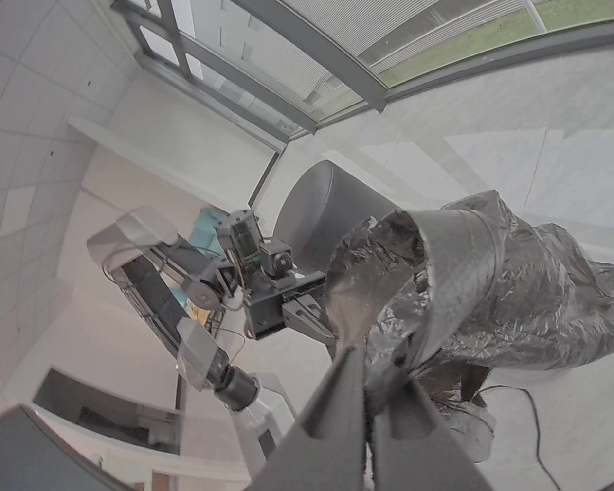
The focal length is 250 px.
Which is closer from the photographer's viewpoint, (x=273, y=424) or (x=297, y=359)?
(x=273, y=424)

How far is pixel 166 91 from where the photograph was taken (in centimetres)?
319.3

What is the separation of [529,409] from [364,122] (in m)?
1.862

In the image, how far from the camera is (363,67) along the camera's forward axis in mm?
1357

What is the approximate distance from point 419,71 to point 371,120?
20.40 inches

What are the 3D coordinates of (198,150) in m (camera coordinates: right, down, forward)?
(-1.639, -1.325, 3.505)

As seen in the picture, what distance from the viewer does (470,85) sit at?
2.775 ft

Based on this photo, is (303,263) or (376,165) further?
(376,165)

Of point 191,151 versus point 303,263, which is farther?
point 191,151

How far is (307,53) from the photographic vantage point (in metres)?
1.279

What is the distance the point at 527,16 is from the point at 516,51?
164mm

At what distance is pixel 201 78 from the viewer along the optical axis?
305.3 centimetres

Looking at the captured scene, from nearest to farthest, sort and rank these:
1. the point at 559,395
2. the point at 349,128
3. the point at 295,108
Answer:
the point at 559,395, the point at 349,128, the point at 295,108

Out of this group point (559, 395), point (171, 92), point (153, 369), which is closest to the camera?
point (559, 395)

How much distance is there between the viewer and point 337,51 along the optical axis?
1.283 m

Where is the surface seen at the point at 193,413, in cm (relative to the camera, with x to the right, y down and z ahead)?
(-185.8, 263.6, 358.6)

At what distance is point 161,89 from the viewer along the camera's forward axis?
3.165m

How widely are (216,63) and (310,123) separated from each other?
1231 mm

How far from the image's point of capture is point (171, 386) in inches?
164.84

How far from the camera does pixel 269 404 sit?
510mm

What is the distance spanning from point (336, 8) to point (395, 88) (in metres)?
0.638

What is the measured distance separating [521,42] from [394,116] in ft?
2.764

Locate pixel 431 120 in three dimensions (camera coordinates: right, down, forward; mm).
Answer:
(583, -597, 1014)
